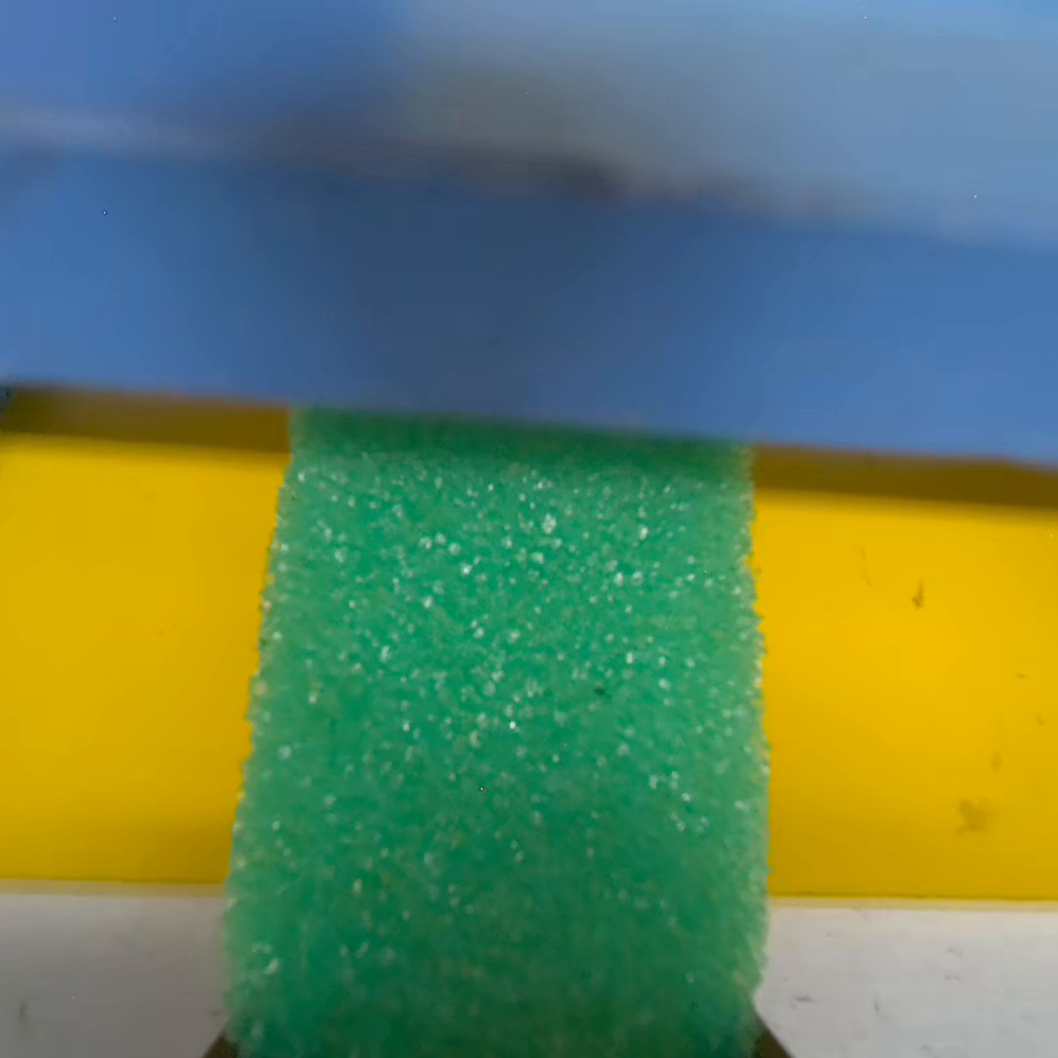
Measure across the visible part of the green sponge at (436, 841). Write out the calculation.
Physical size ≈ 6.3 cm
Endpoints: (232, 840), (768, 845)
Size in the image = √((768 − 232)² + (845 − 840)²) = 536 px
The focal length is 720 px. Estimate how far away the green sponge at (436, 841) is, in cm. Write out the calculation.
Distance = focal length × physical size ÷ size in the image = 720 × 6.3 ÷ 536 = 8.5 cm
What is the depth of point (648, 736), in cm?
8.8
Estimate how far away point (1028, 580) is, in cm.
19.1
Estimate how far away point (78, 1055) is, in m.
0.13
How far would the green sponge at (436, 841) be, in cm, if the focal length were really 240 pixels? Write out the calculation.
Distance = focal length × physical size ÷ size in the image = 240 × 6.3 ÷ 536 = 2.8 cm
